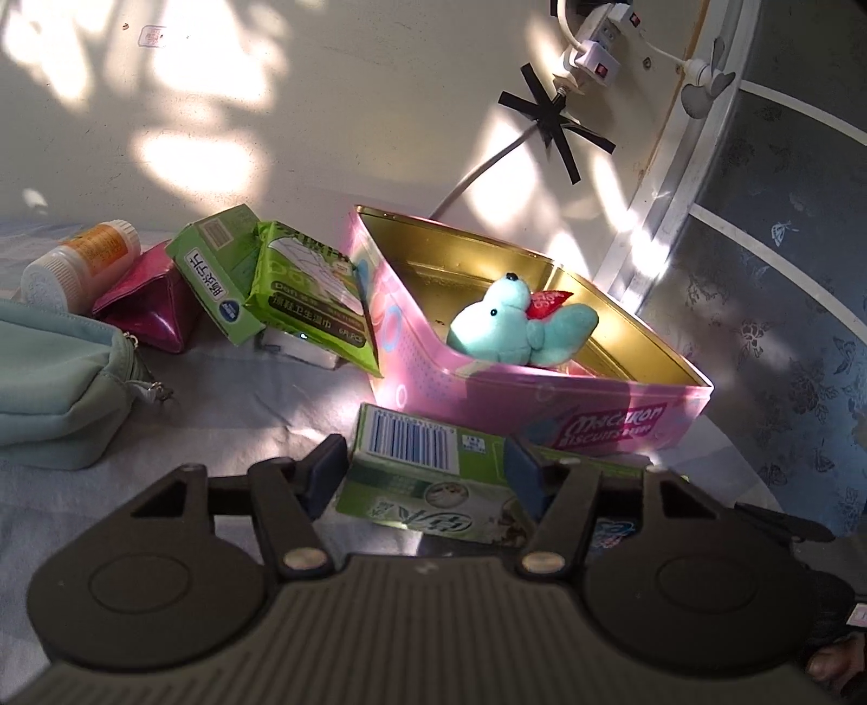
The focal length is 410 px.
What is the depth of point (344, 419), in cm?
22.7
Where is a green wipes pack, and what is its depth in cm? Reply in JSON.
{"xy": [305, 289], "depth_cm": 23.2}
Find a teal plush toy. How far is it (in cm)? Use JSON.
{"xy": [516, 326], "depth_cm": 27.8}
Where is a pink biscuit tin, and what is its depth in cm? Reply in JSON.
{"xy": [627, 395], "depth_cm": 24.1}
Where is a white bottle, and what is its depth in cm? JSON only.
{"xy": [85, 265], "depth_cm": 18.7}
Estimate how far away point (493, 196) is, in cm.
51.9
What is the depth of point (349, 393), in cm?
24.7
